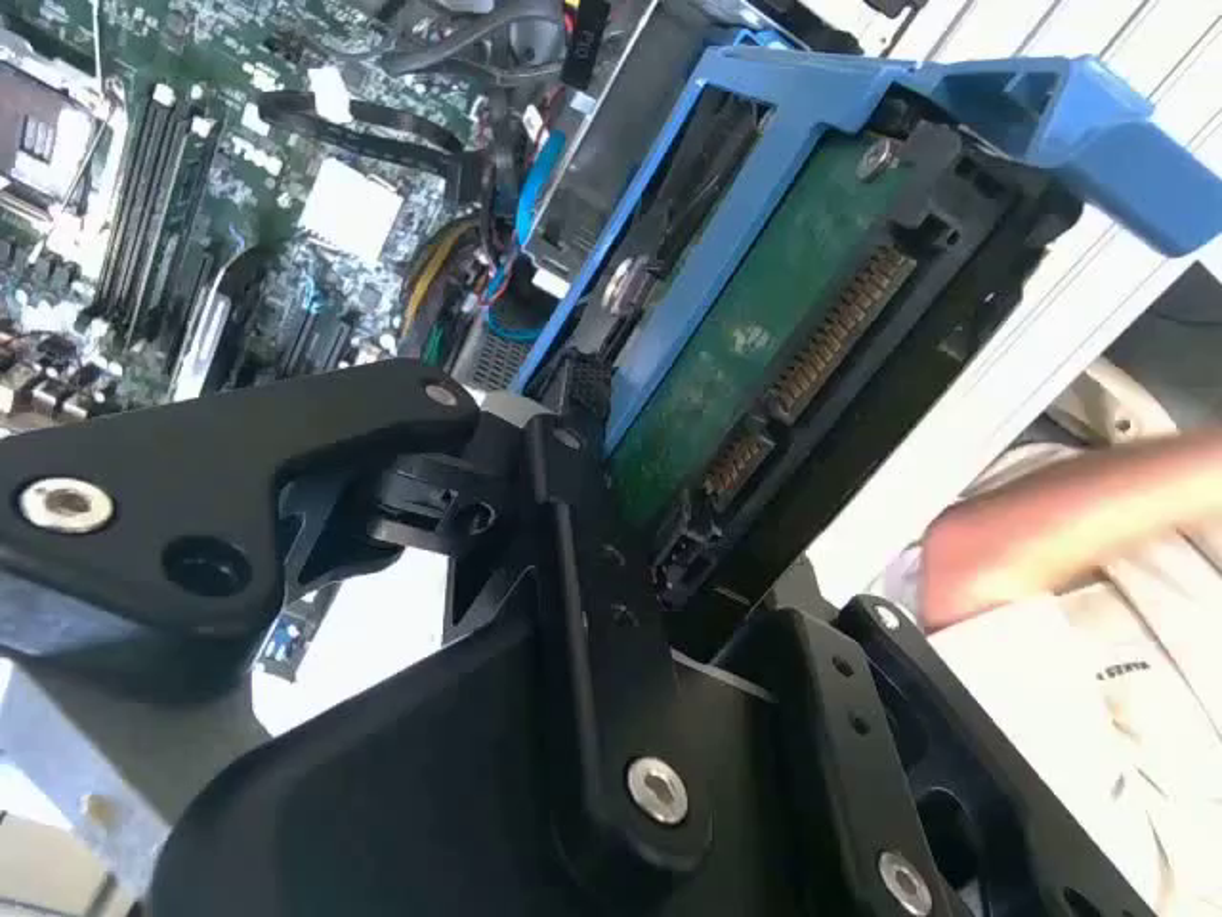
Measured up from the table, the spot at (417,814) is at 39 cm.
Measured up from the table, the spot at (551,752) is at 39 cm.
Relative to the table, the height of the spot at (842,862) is 39 cm.
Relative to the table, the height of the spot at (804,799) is 38 cm.
